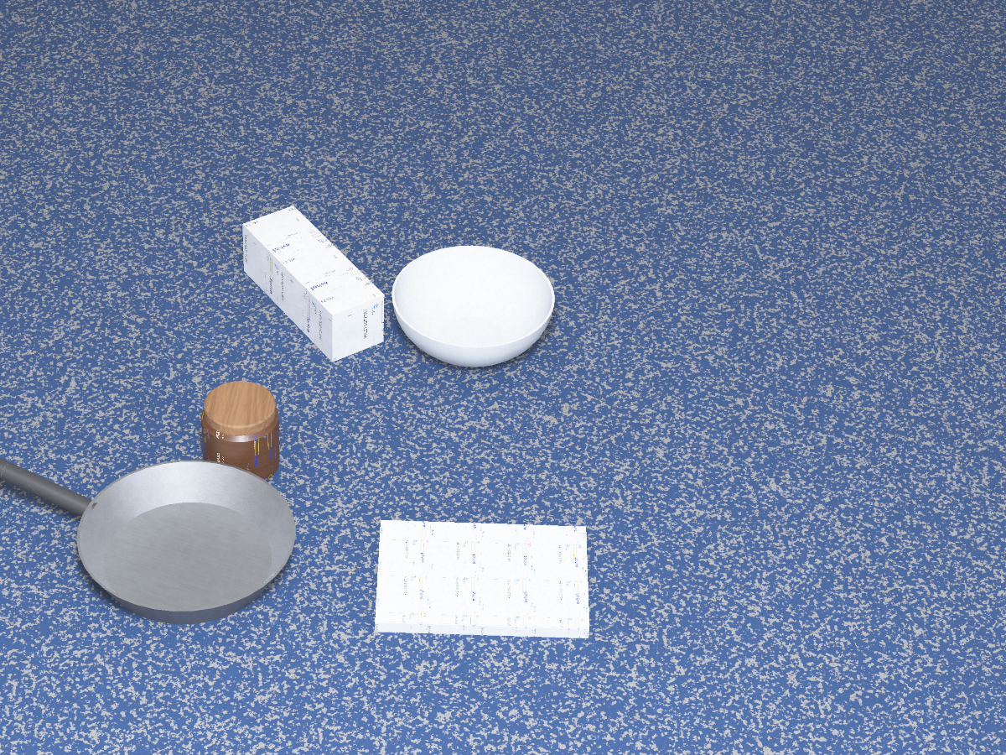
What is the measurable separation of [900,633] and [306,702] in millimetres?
658

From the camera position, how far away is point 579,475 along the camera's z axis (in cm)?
295.9

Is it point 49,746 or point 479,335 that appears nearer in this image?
point 49,746

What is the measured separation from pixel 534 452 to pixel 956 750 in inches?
24.61

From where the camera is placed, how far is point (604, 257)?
327.6 cm

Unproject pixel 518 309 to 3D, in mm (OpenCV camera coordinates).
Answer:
(19, -85, 3159)

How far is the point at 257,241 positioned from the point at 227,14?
0.64 meters

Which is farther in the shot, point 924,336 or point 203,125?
point 203,125

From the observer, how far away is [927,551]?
2.89 meters

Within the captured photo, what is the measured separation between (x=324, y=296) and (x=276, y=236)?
0.13 m

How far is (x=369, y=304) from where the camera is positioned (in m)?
3.07

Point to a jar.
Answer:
(241, 428)

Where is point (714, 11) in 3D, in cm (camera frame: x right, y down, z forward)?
(31.3, -54.1, 374.0)

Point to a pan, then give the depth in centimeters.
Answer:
[177,536], 284.7 centimeters

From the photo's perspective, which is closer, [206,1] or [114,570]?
[114,570]

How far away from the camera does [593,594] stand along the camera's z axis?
2.81 meters

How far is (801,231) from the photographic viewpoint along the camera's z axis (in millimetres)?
3338

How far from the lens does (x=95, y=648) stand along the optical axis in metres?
2.72

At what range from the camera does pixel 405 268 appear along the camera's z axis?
10.263ft
